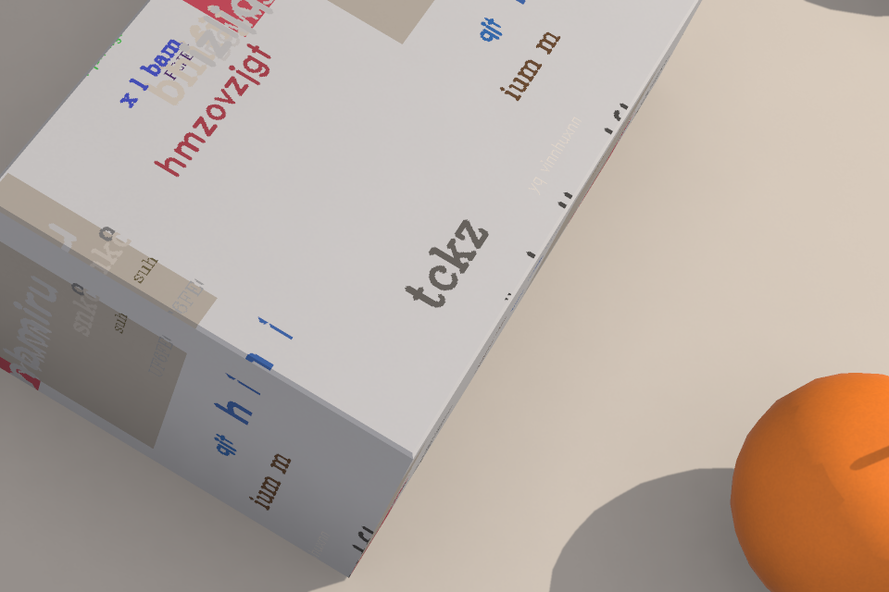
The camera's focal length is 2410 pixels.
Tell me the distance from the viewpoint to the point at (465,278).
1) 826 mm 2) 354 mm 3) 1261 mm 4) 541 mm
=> 4)
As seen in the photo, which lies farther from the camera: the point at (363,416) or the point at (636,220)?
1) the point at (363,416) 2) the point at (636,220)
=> 2)
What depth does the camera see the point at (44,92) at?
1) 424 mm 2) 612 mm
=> 2)
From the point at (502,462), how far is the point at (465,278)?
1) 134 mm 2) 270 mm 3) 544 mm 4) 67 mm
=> 4)
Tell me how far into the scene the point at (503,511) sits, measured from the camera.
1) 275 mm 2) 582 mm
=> 2)
